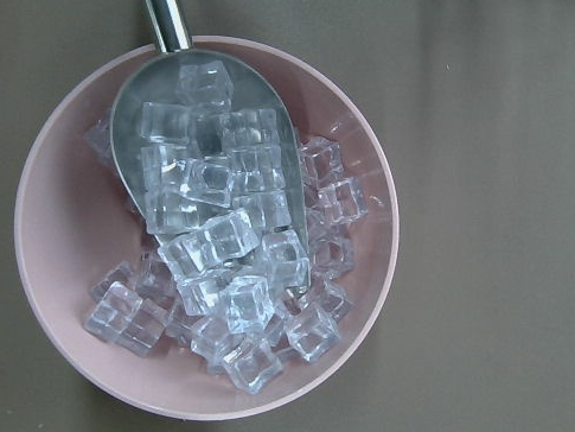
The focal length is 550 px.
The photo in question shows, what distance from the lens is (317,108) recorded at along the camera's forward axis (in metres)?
0.32

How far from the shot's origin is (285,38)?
1.275 ft

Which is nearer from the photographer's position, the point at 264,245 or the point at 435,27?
the point at 264,245

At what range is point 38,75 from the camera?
0.39 meters

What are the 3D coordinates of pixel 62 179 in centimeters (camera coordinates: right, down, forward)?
(-12.6, -2.0, 31.5)

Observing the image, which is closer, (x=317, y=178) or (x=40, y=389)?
(x=317, y=178)

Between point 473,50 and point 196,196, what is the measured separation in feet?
0.74

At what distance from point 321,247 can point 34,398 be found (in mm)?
228

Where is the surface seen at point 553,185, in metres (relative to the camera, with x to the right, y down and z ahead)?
(0.187, -0.021, 0.379)

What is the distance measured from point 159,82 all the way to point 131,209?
10.6 centimetres

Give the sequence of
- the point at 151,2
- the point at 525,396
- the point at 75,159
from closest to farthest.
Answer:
1. the point at 151,2
2. the point at 75,159
3. the point at 525,396

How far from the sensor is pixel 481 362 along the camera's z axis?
1.231 feet

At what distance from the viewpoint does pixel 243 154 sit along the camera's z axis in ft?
0.98

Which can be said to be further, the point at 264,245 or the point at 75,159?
the point at 75,159

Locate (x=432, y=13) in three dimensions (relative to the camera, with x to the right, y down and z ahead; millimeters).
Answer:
(102, -142, 386)

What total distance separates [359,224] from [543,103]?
16.8 centimetres

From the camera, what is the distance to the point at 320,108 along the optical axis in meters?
0.32

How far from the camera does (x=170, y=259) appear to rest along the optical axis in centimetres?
30.0

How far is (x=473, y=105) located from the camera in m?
0.38

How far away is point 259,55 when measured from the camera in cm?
29.4

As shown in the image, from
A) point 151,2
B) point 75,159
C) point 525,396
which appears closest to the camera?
point 151,2

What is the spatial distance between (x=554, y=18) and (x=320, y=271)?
24.7cm

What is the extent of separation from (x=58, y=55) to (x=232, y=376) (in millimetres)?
255
